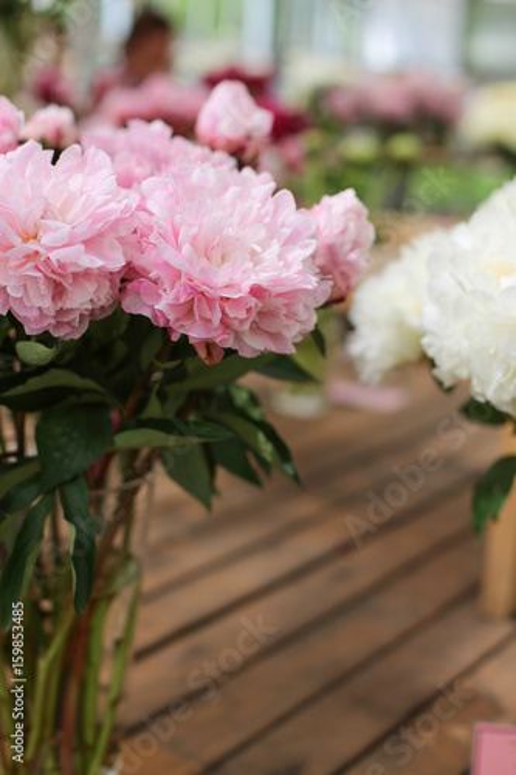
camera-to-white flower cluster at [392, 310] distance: 110.3 centimeters
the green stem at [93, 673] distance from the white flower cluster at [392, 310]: 37.3 centimeters
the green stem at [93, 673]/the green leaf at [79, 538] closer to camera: the green leaf
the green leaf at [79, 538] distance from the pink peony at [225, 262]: 21.6 centimeters
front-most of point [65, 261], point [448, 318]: point [65, 261]
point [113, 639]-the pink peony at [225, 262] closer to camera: the pink peony at [225, 262]
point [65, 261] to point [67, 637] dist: 34.1 centimeters
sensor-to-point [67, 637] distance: 104.4 centimeters
